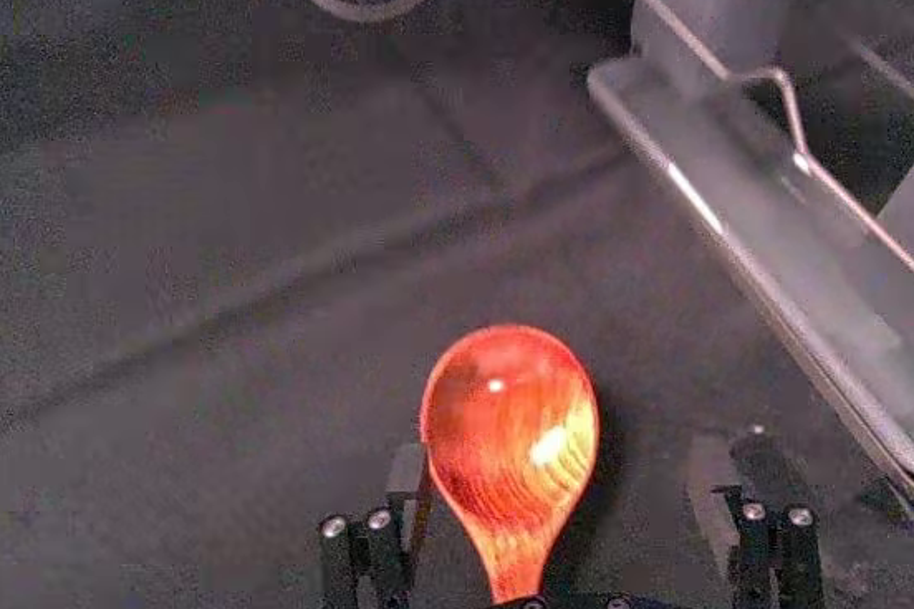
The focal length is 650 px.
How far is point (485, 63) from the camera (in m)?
0.381
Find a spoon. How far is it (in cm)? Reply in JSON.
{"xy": [507, 406], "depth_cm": 23.7}
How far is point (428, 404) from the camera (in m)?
0.224
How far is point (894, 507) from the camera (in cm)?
23.5
